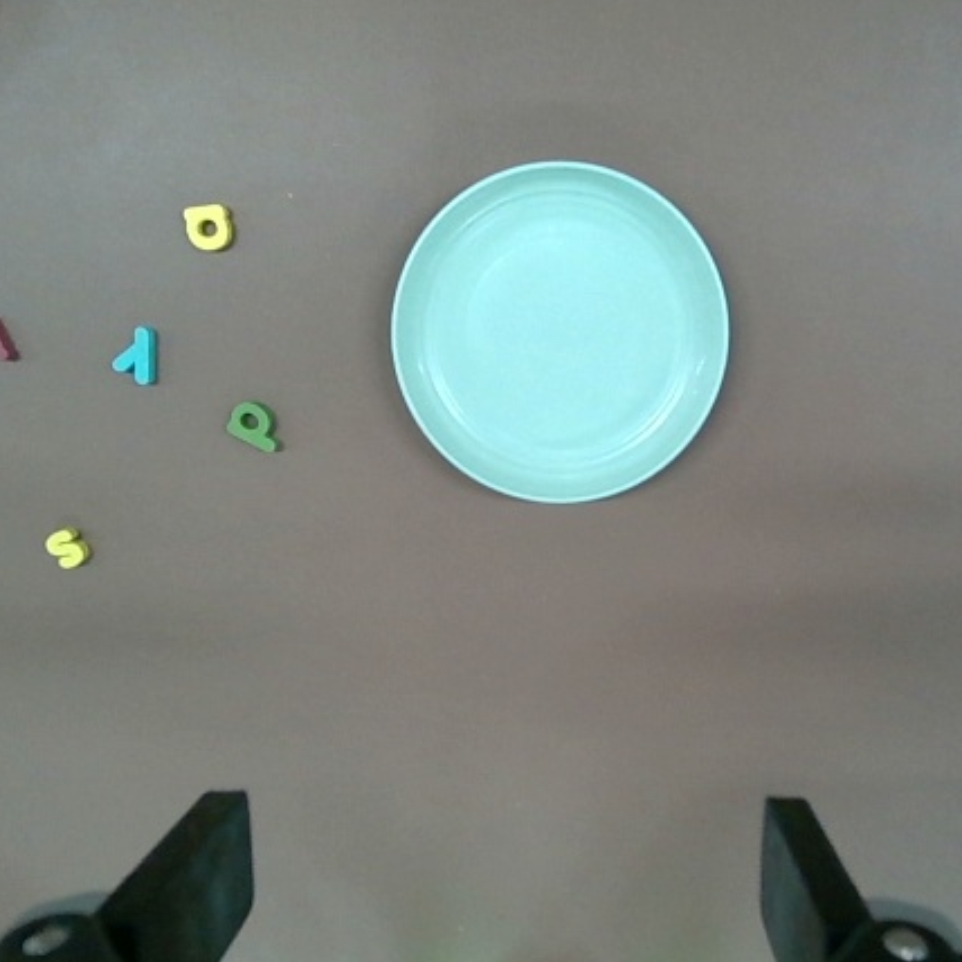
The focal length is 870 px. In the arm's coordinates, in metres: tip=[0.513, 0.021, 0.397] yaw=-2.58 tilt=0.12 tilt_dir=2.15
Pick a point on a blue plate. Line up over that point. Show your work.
Blue plate: at (558, 315)
Spot straight below the gripper: (546, 449)
Offset right in the picture ≈ 0.009 m
Offset up in the picture ≈ 0.083 m
Picture right, in the arm's axes = (cos(yaw), sin(yaw)) = (cos(-2.58), sin(-2.58)) = (-0.846, -0.533)
Picture up, in the arm's axes = (-sin(yaw), cos(yaw)) = (0.533, -0.846)
Move = offset right × picture right + offset up × picture up = 0.009 × (-0.846, -0.533) + 0.083 × (0.533, -0.846) = (0.037, -0.075) m
New position = tip + move = (0.513, 0.021) + (0.037, -0.075) = (0.550, -0.054) m
Distance to move = √(0.037² + (-0.075)²) = 0.084 m
Lined up already (within 0.02 m)? 0.084 ≥ 0.02, so no
